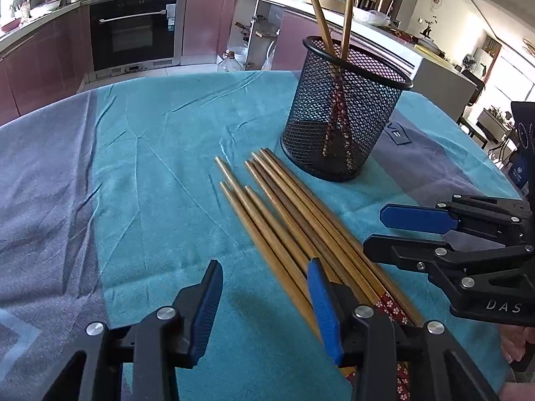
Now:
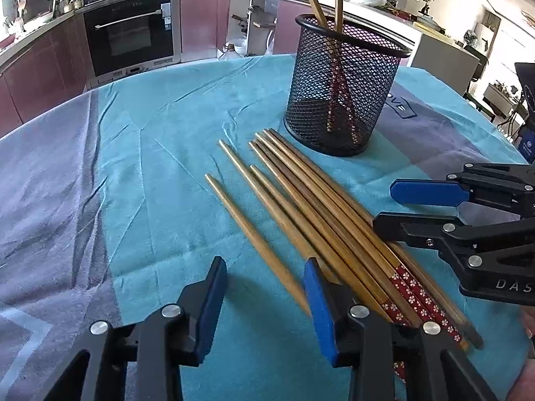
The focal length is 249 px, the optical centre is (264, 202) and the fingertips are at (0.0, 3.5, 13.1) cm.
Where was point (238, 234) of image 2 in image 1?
[231, 254]
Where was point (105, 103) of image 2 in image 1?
[103, 105]
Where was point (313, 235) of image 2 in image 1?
[302, 259]
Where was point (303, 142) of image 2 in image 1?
[298, 165]
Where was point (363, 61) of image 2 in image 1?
[365, 89]
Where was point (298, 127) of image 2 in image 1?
[294, 149]
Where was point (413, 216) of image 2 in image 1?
[405, 239]
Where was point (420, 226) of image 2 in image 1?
[411, 249]
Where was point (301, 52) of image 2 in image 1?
[305, 75]
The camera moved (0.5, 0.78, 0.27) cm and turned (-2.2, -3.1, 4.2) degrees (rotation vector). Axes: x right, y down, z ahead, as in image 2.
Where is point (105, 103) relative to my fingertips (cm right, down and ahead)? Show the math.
In image 1: (103, 105)
Lens distortion: too large to triangulate
Depth ≈ 20.6 cm
Right of the camera ≈ -16.7 cm
Down from the camera ≈ -10.3 cm
Offset = (right, down, depth) - fingertips = (-16.7, -10.3, 20.6) - (0.0, 3.5, 13.1) = (-16.7, -13.8, 7.5) cm
Between the fingers? no
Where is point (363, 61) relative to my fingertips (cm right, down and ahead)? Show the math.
In image 1: (365, 89)
Lens distortion: too large to triangulate
Depth ≈ 13.1 cm
Right of the camera ≈ 6.3 cm
Down from the camera ≈ -9.0 cm
Offset = (right, down, depth) - fingertips = (6.3, -9.0, 13.1) - (0.0, 3.5, 13.1) = (6.3, -12.5, 0.0) cm
Between the fingers? no
